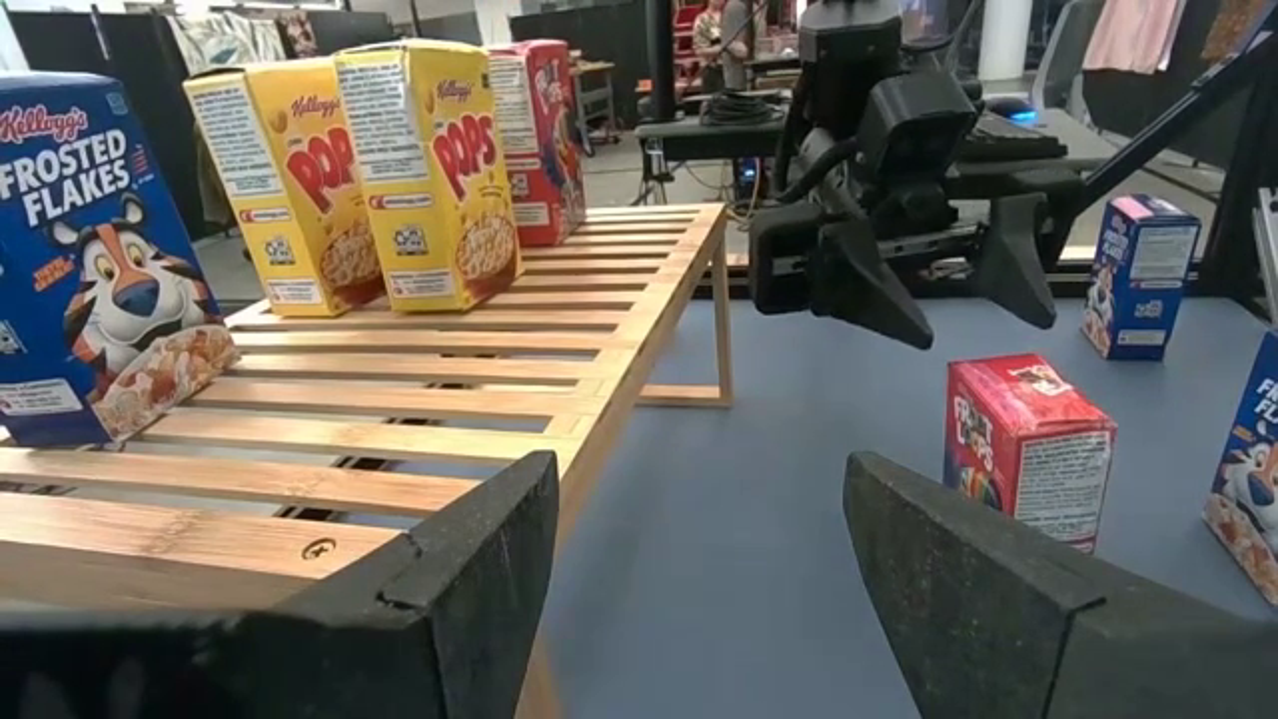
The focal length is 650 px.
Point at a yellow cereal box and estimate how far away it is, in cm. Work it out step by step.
Position in the image: (268, 106)
Endpoints: (256, 65), (315, 314)
Apparent size = √((315 - 256)² + (314 - 65)²) = 256 px
Actual size ≈ 11.9 cm
Depth = focal length · actual size / apparent size = 650 · 11.9 / 256 = 30.2 cm
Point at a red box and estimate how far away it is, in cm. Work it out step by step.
Position in the image: (530, 70)
Endpoints: (525, 43), (562, 241)
Apparent size = √((562 - 525)² + (241 - 43)²) = 201 px
Actual size ≈ 11.8 cm
Depth = focal length · actual size / apparent size = 650 · 11.8 / 201 = 38.2 cm
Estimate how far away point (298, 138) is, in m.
0.313
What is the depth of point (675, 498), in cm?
44.9
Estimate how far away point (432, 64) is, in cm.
28.9
